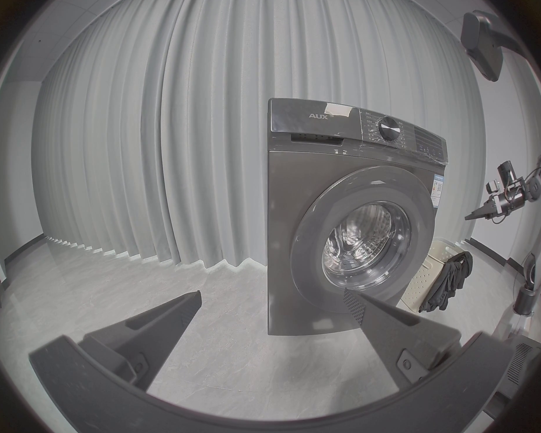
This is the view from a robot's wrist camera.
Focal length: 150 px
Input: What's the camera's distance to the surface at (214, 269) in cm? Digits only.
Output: 99.9
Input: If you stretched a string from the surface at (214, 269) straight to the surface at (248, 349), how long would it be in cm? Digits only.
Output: 61.1
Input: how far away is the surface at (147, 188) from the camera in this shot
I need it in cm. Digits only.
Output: 80.4
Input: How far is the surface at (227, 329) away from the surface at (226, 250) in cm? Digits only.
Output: 51.8
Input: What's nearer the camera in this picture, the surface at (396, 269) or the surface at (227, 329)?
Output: surface at (396, 269)
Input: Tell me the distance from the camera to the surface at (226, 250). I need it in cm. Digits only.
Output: 100.6
